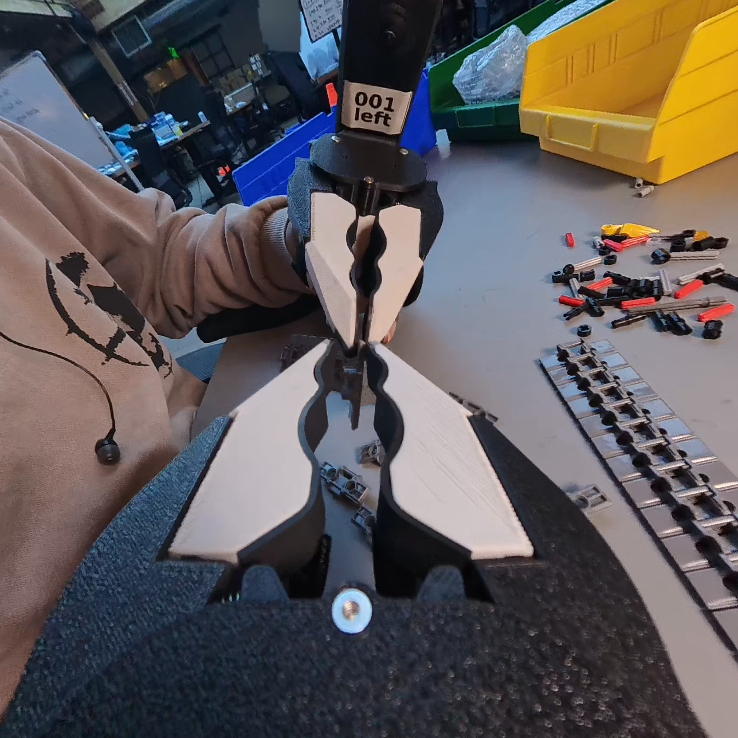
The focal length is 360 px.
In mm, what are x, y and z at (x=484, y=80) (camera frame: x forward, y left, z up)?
(473, -145, 367)

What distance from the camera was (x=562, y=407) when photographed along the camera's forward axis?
19.6 centimetres

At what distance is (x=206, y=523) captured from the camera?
66 mm

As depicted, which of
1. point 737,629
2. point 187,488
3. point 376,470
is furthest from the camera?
point 376,470

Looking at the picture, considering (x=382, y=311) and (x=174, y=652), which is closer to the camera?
(x=174, y=652)

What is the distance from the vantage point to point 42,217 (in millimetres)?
269

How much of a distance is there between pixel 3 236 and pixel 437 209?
281 mm

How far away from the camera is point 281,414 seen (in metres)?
0.094

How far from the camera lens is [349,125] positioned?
23.0cm

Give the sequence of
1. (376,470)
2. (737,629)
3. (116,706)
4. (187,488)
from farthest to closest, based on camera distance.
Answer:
(376,470), (737,629), (187,488), (116,706)

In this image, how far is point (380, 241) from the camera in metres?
0.200

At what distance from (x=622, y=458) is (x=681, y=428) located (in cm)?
3.0

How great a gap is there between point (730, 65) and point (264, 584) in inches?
15.93

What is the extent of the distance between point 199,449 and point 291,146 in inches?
26.75

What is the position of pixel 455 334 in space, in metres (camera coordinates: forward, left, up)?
(0.268, -0.063, 0.025)

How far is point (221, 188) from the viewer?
171.87 inches

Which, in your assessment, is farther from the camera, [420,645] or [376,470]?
[376,470]

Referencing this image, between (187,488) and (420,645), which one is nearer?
(420,645)

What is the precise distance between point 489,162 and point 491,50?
12.1 centimetres

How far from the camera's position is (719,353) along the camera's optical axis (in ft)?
0.619

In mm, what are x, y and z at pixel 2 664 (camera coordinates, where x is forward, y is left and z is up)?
(169, 186, -149)

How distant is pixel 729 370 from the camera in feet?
0.592

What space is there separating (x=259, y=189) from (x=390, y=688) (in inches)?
25.98
